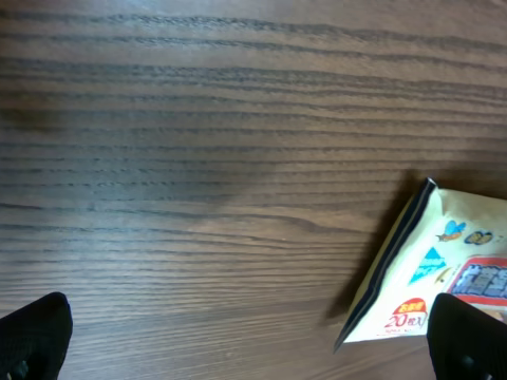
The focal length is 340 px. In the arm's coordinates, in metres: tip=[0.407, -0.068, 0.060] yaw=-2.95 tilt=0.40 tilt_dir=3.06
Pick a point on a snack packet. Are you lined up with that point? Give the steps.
Snack packet: at (477, 247)
Spot straight below the gripper: (181, 189)
Offset right in the image ≈ 0.205 m
Offset up in the image ≈ -0.084 m
Image right, in the arm's axes = (cos(yaw), sin(yaw)) = (cos(-2.95), sin(-2.95)) = (-0.982, -0.190)
Image up, in the arm's axes = (-sin(yaw), cos(yaw)) = (0.190, -0.982)
Move = offset right × image right + offset up × image up = 0.205 × (-0.982, -0.190) + (-0.084) × (0.190, -0.982) = (-0.217, 0.044) m
Target = tip + move = (0.407, -0.068) + (-0.217, 0.044) = (0.190, -0.024) m
Distance to move = √((-0.217)² + 0.044²) = 0.221 m
Lined up (within 0.02 m)? 0.221 ≥ 0.02, so no
